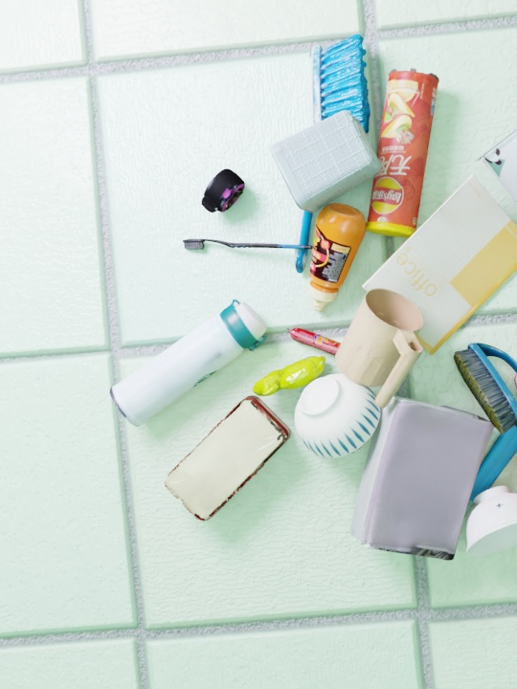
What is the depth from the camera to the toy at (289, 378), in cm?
118.8
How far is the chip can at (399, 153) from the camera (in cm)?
117.8
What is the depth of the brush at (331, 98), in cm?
119.6
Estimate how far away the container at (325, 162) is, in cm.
112.9
